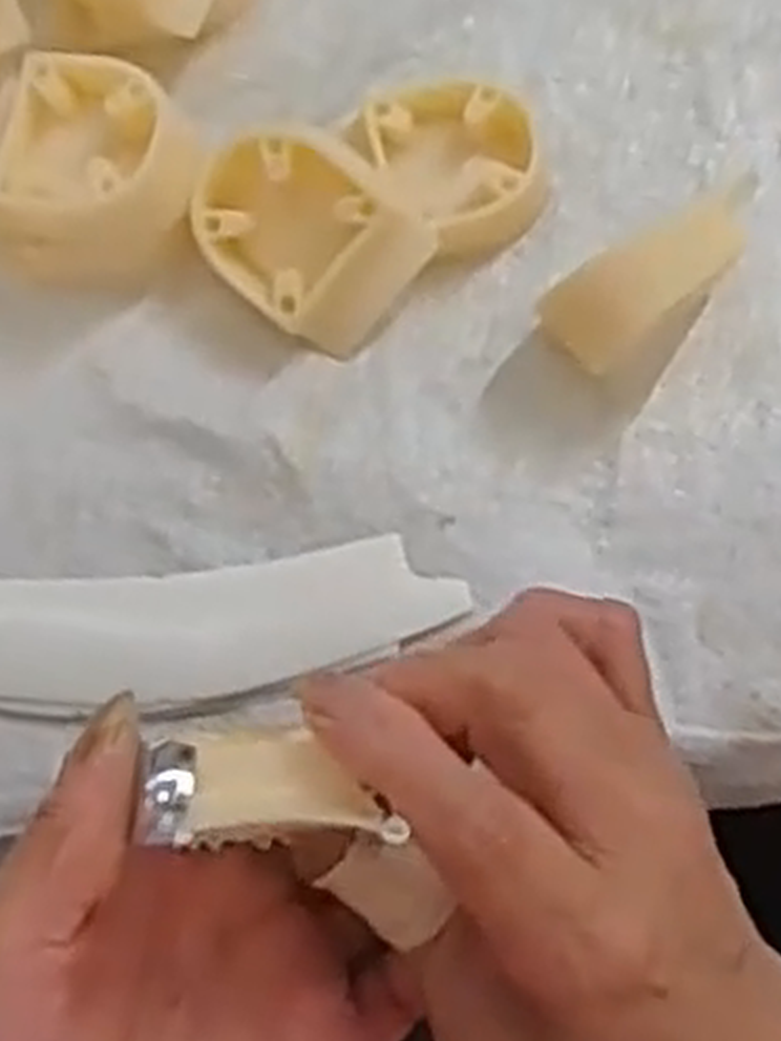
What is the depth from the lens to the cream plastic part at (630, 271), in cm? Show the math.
Opposite edges: (563, 354), (746, 183)
Physical size parallel to the image plane ≈ 6.5 cm
Apparent size = √((746 − 563)² + (354 − 183)²) = 250 px
Focal length ≈ 1440 px
Depth = focal length × physical size ÷ apparent size = 1440 × 6.5 ÷ 250 = 37.4 cm
